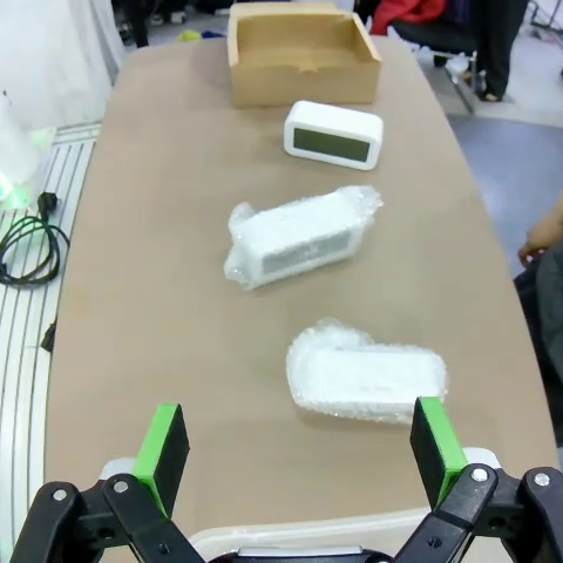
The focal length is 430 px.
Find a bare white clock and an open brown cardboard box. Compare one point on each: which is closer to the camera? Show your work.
Bare white clock: pixel (333, 134), depth ≈ 55.8 cm
Open brown cardboard box: pixel (303, 53), depth ≈ 75.1 cm
Compare the depths: 55.8 < 75.1
Closer to the camera: bare white clock
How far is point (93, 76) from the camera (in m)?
1.667
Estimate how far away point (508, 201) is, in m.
1.832
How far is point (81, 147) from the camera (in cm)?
81.4
